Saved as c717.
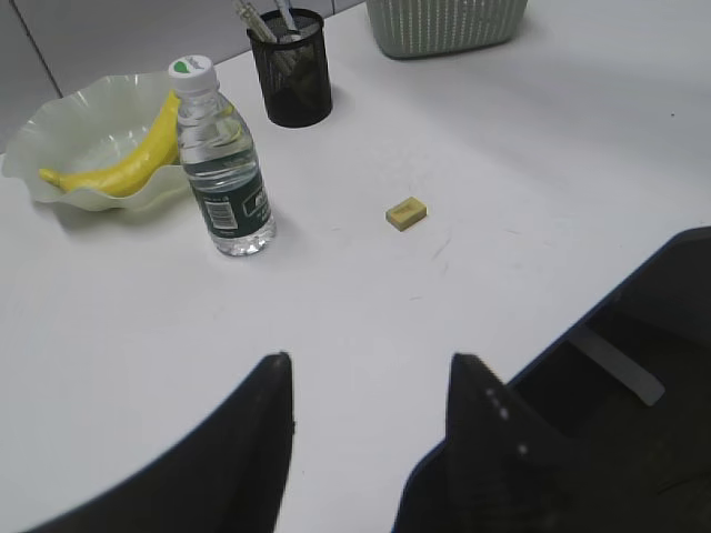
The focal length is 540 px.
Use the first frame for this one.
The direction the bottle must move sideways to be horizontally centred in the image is right.
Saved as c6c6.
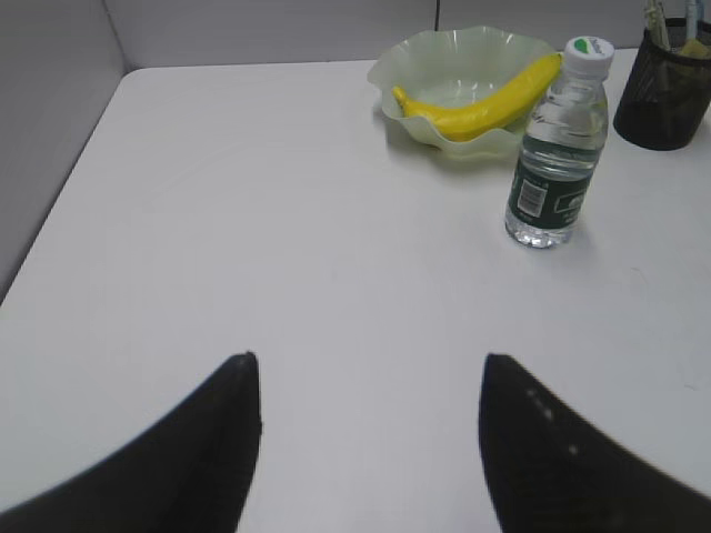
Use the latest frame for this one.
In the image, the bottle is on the right.
